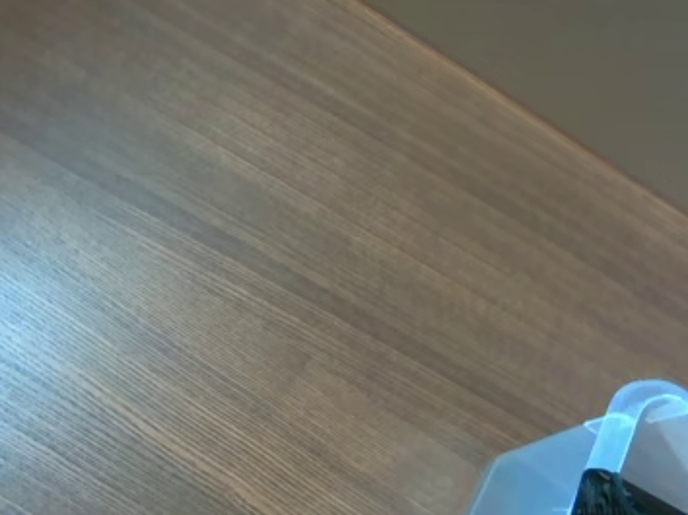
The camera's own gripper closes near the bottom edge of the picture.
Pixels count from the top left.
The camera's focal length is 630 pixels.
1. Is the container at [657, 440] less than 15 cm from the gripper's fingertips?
no
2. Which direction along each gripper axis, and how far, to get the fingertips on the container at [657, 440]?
18.8 cm to the right / 13.5 cm down / 17.1 cm forward
